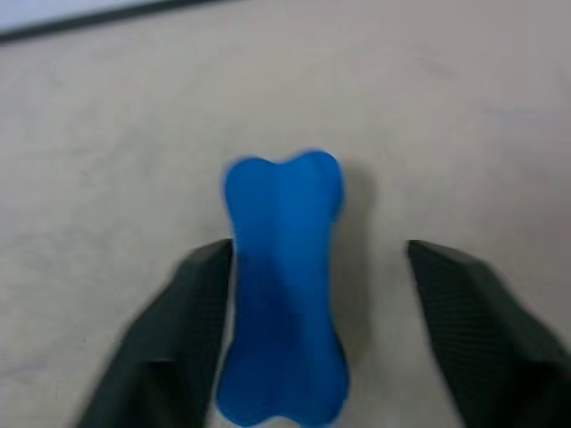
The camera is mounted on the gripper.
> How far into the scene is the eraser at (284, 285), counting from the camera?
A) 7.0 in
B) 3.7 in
B
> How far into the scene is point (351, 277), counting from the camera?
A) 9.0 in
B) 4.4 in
B
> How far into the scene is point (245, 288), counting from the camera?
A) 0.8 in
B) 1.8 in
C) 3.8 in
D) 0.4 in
C
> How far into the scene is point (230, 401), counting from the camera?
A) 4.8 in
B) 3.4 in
B
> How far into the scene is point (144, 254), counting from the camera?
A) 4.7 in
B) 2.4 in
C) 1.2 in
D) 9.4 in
A
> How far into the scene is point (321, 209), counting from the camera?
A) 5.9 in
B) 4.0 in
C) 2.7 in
B
